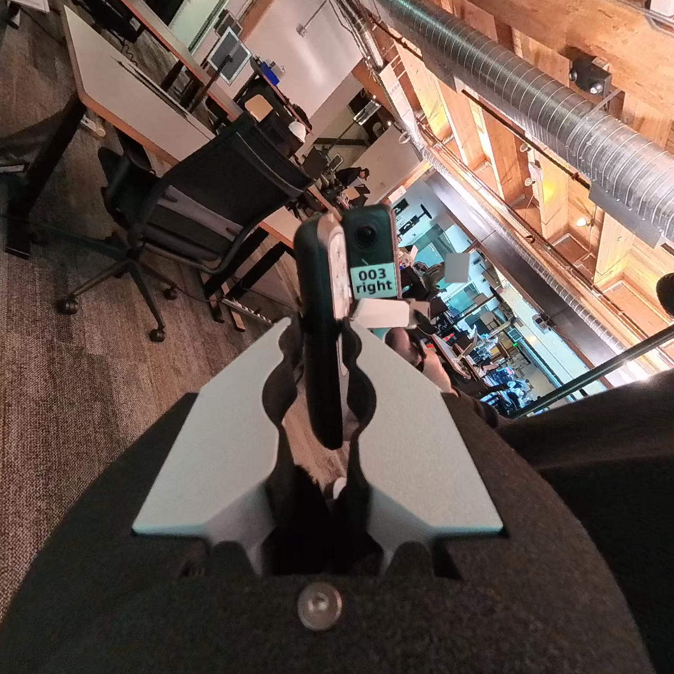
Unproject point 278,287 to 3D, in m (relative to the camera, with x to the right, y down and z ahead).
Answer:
(-0.596, -0.462, 3.498)

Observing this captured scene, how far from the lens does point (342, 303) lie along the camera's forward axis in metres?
0.154

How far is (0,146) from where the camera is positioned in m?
1.754

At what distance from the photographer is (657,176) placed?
2524 mm

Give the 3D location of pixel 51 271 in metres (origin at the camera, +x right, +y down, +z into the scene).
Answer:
(-1.245, -0.275, 1.506)

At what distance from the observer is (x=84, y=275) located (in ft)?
5.373

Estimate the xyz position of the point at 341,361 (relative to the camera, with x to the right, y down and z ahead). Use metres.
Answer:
(0.001, 0.010, 0.136)

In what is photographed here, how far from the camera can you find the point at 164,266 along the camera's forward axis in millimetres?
2220

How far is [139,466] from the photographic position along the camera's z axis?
0.071 m

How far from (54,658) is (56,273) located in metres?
1.927

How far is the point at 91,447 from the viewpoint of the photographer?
1159mm

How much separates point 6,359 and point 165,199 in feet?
2.523

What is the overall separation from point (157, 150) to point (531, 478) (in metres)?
1.546

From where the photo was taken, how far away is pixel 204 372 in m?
1.856

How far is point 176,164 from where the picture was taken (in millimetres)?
1339

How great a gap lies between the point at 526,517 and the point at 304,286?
10.1 centimetres

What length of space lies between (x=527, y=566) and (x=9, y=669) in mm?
77

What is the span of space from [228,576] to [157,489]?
26mm
